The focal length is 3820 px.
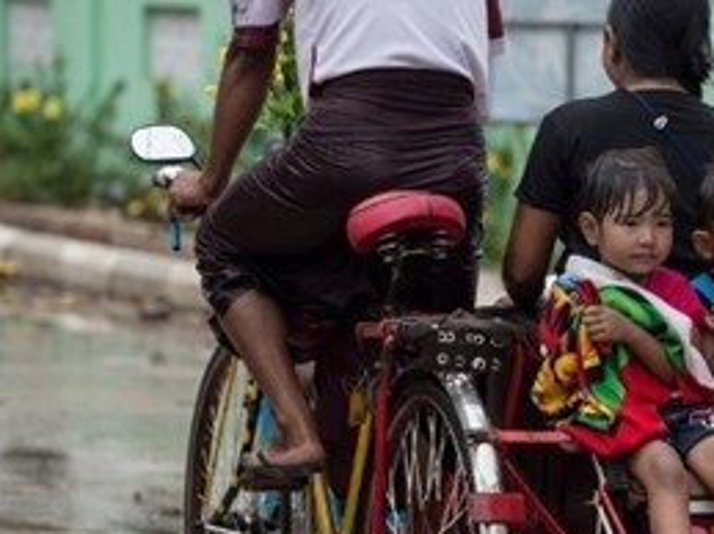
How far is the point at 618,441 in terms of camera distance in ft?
24.2

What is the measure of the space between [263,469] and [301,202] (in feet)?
2.07

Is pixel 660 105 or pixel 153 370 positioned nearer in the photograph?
pixel 660 105

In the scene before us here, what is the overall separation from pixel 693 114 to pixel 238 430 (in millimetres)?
1619

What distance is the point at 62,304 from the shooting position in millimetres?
19727

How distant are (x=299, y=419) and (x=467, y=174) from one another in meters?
0.66

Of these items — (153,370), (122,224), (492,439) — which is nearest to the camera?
(492,439)

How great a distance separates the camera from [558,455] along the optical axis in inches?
302

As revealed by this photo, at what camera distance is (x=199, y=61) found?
74.7 ft

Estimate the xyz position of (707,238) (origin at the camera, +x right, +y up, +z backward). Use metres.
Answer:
(0.70, 0.06, -7.63)

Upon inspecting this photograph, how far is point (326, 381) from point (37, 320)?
1022cm

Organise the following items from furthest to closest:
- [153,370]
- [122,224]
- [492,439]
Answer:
[122,224] → [153,370] → [492,439]

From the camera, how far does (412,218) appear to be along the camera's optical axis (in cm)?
790

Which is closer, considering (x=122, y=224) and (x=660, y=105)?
(x=660, y=105)

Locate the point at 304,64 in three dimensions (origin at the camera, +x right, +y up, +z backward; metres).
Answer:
(-0.11, 0.44, -8.32)

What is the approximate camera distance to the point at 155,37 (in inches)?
925

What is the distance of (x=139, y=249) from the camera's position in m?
21.1

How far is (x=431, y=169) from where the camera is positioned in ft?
26.7

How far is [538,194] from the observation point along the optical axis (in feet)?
25.8

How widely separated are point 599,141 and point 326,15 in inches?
29.3

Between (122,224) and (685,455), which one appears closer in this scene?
(685,455)

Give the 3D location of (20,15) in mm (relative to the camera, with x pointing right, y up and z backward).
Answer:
(-2238, 1679, -25520)

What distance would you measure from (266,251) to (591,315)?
3.53 ft
